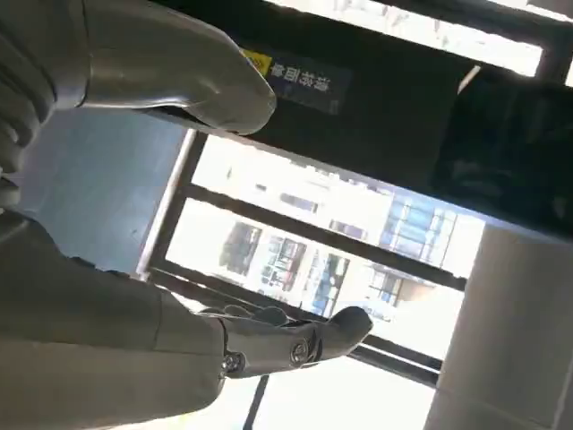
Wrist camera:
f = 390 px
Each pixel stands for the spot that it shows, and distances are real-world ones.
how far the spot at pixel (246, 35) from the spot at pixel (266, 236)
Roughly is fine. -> roughly 2.2 metres
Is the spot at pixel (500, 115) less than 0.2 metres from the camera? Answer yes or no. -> No.
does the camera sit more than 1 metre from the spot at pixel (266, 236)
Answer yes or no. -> Yes.
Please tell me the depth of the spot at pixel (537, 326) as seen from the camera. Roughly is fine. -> Estimated at 2.1 metres.
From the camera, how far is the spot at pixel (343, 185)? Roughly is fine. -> About 2.6 metres.
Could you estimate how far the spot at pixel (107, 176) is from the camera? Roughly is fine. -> It's roughly 0.6 metres from the lens.
